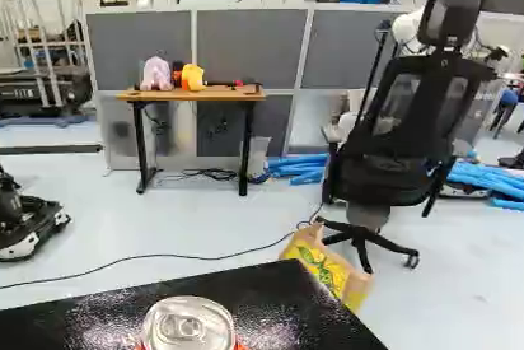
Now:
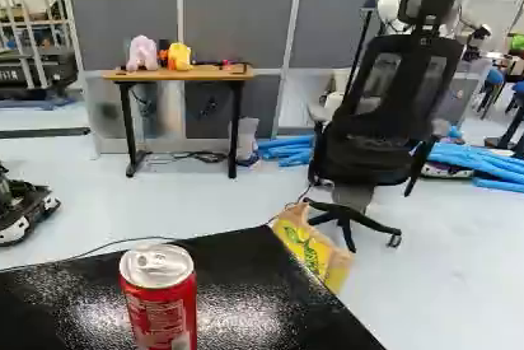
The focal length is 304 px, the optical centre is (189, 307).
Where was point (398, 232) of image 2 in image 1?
[415, 252]
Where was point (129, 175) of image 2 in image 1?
[139, 191]
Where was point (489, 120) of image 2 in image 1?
[501, 139]
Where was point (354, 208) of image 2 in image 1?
[369, 228]
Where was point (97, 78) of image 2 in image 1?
[110, 97]
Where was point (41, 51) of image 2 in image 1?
[57, 71]
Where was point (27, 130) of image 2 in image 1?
[40, 146]
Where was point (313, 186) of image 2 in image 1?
[325, 204]
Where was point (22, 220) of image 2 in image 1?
[32, 236]
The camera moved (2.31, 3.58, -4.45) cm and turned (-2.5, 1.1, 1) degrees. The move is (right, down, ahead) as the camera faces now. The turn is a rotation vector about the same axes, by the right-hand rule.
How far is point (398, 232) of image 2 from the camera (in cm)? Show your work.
Match in image 1: (415, 252)
Lens distortion: small
Corrected for the turn = (415, 252) rotated by (2.5, -1.1, -1) degrees = (407, 235)
Disparity in x = 407 − 398 = 9 px, too small to triangulate
Estimated depth ≈ 179.2 cm
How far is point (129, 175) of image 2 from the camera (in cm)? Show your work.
Match in image 1: (139, 191)
Lens distortion: small
Corrected for the turn = (139, 191) rotated by (2.5, -1.1, -1) degrees = (130, 176)
Disparity in x = 130 − 129 = 1 px, too small to triangulate
Estimated depth ≈ 256.9 cm
